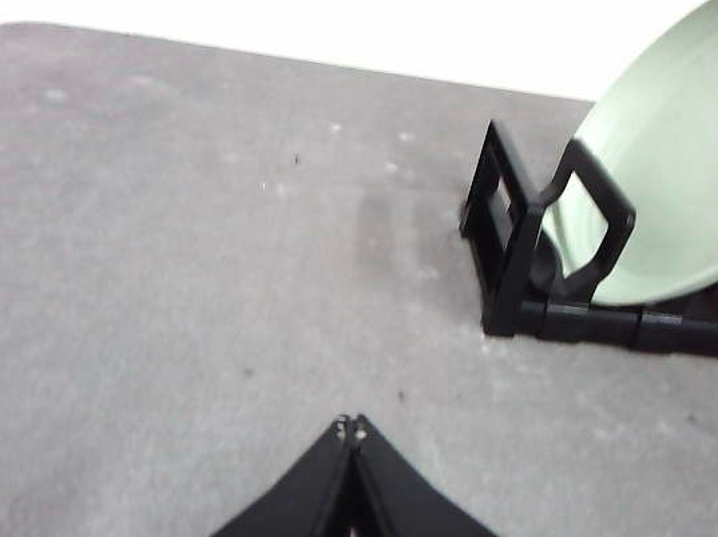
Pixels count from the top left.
gripper-frame in-plane fingertip move to the green plate at column 682, row 179 ... right 7 inches and up 1 inch
remaining fingertip advance to the green plate at column 682, row 179 ... 9 inches
